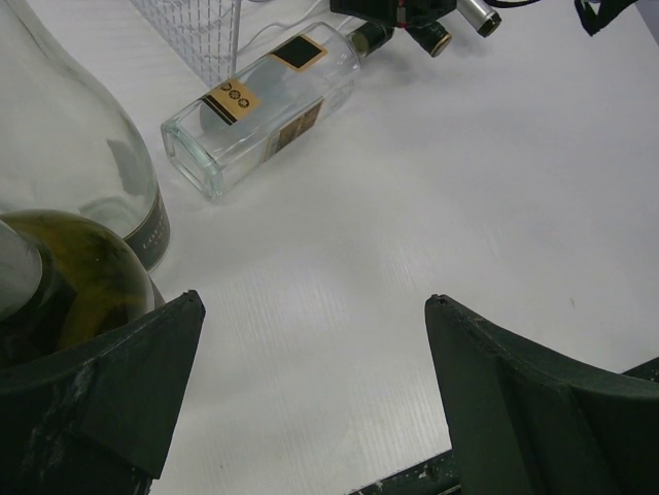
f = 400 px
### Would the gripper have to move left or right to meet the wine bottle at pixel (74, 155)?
left

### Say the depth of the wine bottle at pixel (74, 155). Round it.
18cm

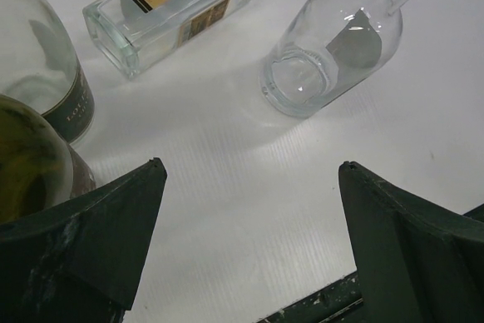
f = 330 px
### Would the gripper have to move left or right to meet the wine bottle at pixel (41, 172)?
left

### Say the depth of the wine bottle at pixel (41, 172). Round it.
13cm

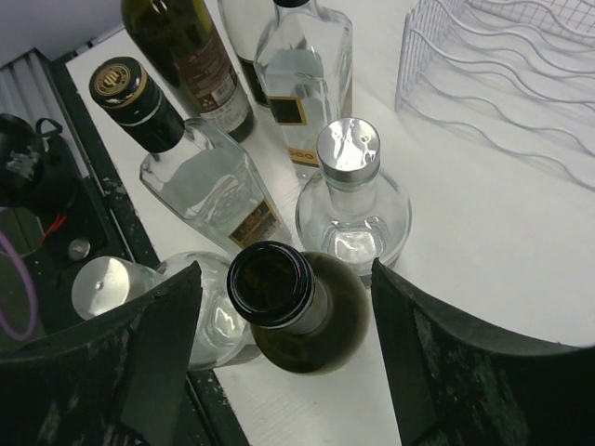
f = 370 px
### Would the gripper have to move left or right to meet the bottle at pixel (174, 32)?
left

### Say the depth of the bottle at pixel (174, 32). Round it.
31cm

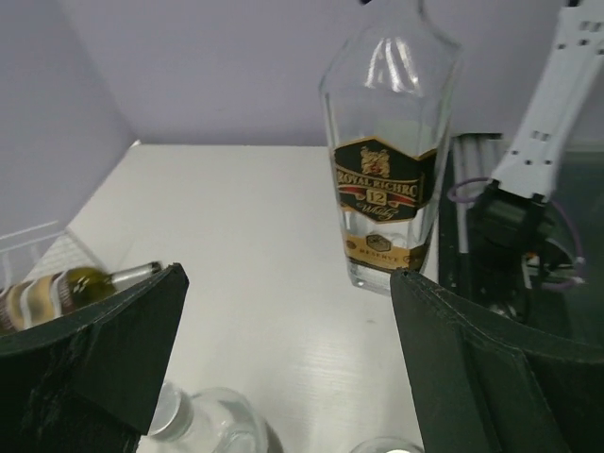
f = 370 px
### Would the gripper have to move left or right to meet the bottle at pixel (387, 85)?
right

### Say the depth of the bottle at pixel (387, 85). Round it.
18cm

